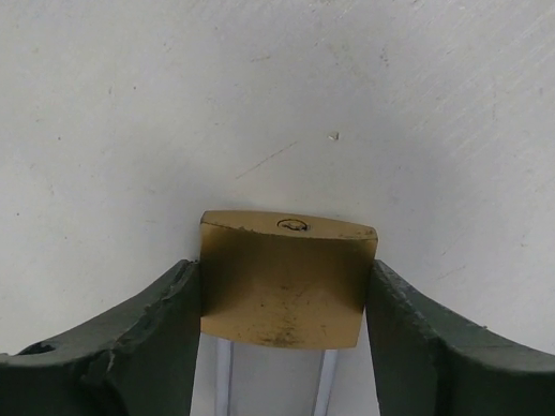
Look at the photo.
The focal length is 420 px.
Q: Find the distance between the spot at pixel (407, 208) and the camera. Use mm.
A: Depth: 140 mm.
Q: Depth reading at the spot at pixel (297, 322) in mm?
A: Around 135 mm.
Q: Camera distance of the spot at pixel (446, 198) in mm?
A: Around 138 mm.
Q: depth from camera for the spot at pixel (526, 258)
Use mm.
A: 144 mm or so.
Q: How far from the spot at pixel (297, 322) is the spot at pixel (446, 198) in mm?
A: Around 64 mm.
Q: What distance separates the spot at pixel (284, 90) from the camera in mm?
A: About 128 mm from the camera.
